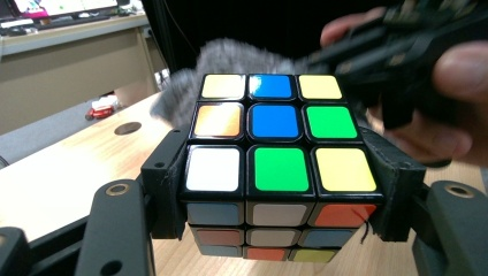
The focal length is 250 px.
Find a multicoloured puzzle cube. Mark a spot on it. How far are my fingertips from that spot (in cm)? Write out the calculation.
Where the fingertips would meet: pixel (266, 152), depth ≈ 11.2 cm
Multicoloured puzzle cube: pixel (280, 192), depth ≈ 7.6 cm
Forward = object depth − fingertip depth = 7.6 − 11.2 = -3.6 cm
Right of the fingertips ≈ 0.1 cm
Down from the fingertips ≈ 1.0 cm
Distance = √(forward² + right² + down²) = √((-3.6)² + 0.1² + 1.0²) = 3.7 cm
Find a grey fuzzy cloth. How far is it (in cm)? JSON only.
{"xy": [229, 56], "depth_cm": 14.4}
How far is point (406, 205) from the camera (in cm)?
7.3
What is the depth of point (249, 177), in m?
0.08
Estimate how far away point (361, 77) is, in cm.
11.9
